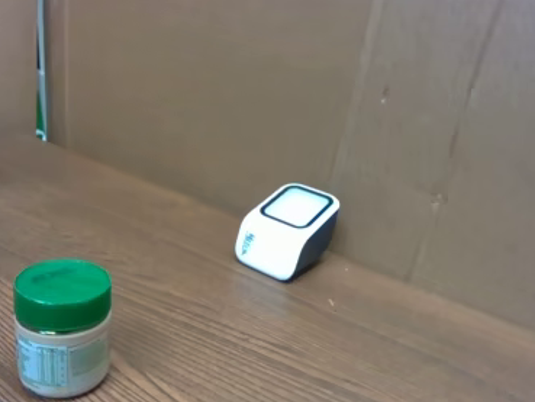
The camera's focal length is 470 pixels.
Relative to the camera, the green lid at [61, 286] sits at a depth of 330 mm.
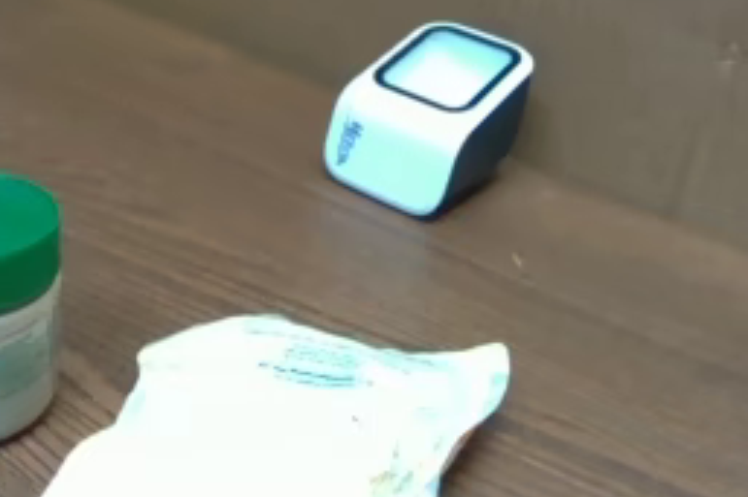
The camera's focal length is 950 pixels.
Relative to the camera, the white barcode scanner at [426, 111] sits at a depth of 570 mm.
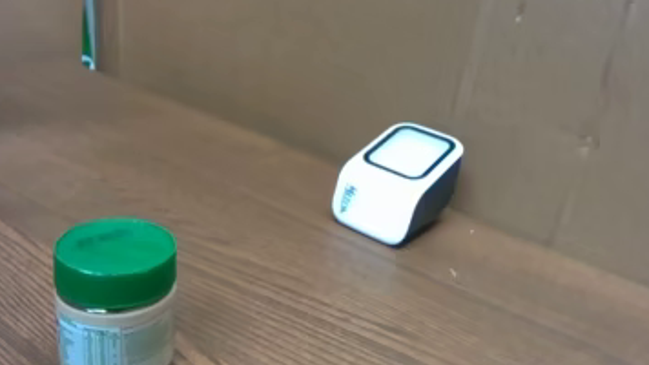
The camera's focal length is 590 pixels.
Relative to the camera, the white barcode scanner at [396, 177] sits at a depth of 570 mm.
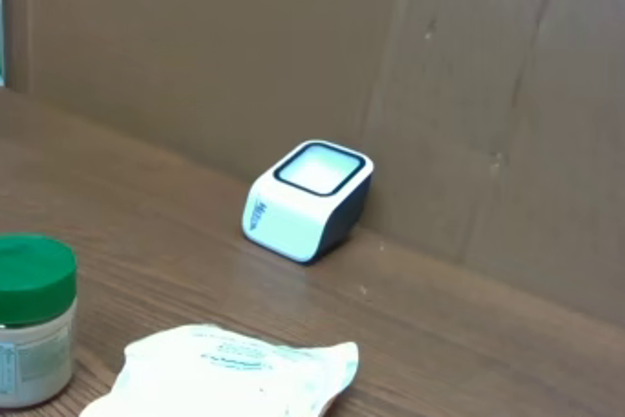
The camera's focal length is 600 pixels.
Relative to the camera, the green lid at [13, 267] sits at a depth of 328 mm.
